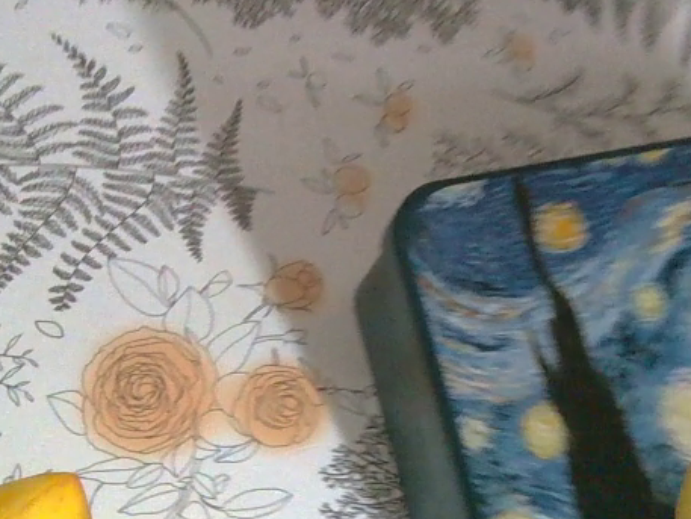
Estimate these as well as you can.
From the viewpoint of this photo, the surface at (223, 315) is 19.6 cm away.
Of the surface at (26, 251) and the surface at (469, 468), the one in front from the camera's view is the surface at (469, 468).
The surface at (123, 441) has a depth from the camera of 18.1 cm.
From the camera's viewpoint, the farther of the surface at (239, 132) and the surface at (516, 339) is the surface at (239, 132).
